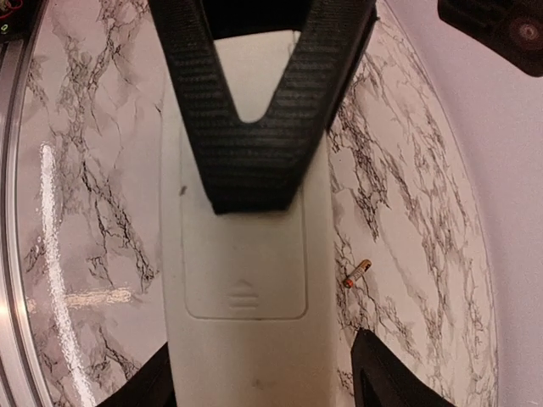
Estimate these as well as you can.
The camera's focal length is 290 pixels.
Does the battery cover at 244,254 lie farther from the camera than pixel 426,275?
nope
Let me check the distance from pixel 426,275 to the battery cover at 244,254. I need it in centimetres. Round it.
41 centimetres
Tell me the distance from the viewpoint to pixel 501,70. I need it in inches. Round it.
16 inches
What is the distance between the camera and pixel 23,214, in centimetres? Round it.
20 centimetres
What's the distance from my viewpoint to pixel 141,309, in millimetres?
225 millimetres
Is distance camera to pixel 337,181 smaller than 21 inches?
yep
